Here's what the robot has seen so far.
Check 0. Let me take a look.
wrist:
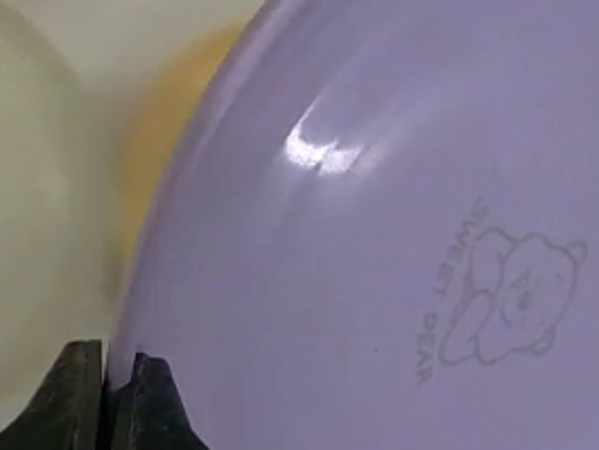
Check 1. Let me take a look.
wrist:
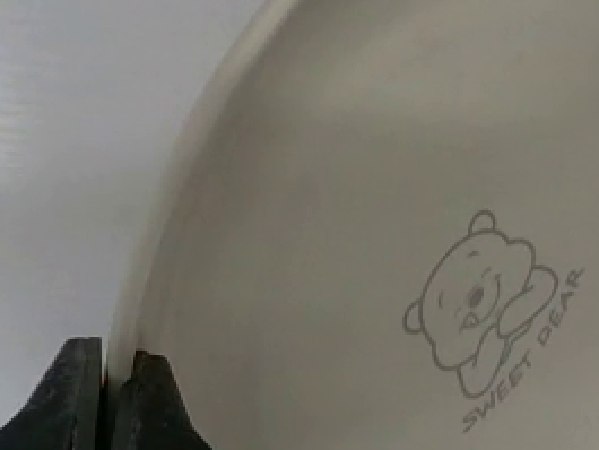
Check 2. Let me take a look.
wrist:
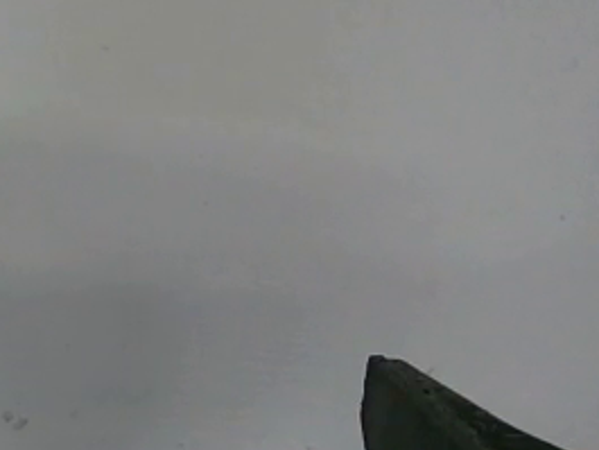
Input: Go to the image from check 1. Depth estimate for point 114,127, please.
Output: About 296 mm
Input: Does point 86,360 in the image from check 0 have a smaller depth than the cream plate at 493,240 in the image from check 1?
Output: Yes
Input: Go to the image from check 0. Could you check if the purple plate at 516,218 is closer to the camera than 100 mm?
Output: No
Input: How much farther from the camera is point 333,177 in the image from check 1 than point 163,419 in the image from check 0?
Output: 58 mm
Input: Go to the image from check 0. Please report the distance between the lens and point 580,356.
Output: About 202 mm
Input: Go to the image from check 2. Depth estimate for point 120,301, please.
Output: About 307 mm
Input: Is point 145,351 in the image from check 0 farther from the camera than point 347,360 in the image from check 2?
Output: No
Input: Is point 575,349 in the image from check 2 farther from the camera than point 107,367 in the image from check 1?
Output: Yes
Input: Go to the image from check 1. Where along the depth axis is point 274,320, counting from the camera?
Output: About 166 mm
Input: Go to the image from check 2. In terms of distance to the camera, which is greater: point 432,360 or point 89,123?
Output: Point 432,360
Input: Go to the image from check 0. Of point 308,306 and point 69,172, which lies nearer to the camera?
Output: Point 308,306
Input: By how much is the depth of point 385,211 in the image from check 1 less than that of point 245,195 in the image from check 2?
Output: 150 mm
